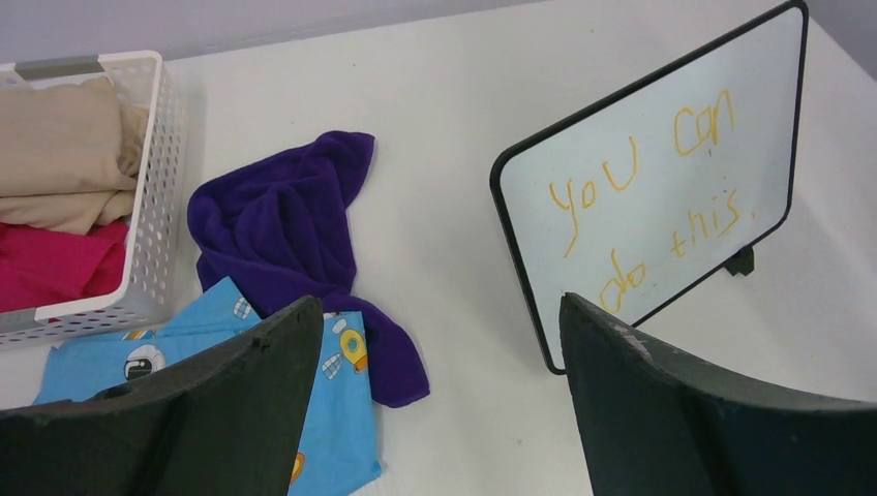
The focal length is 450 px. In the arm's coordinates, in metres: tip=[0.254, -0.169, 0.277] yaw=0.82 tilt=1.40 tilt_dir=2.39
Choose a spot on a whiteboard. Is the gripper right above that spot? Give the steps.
Whiteboard: pixel (643, 188)
Where the gripper would land: (438, 424)
Offset right in the picture ≈ 0.155 m
Offset up in the picture ≈ 0.147 m
Picture right, in the arm's axes = (cos(yaw), sin(yaw)) = (cos(0.82), sin(0.82)) = (0.682, 0.731)
Picture up, in the arm's axes = (-sin(yaw), cos(yaw)) = (-0.731, 0.682)
Move = offset right × picture right + offset up × picture up = 0.155 × (0.682, 0.731) + 0.147 × (-0.731, 0.682) = (-0.002, 0.214) m
New position = tip + move = (0.254, -0.169) + (-0.002, 0.214) = (0.252, 0.045) m
Distance to move = √((-0.002)² + 0.214²) = 0.214 m
Lined up (within 0.02 m)? 0.214 ≥ 0.02, so no
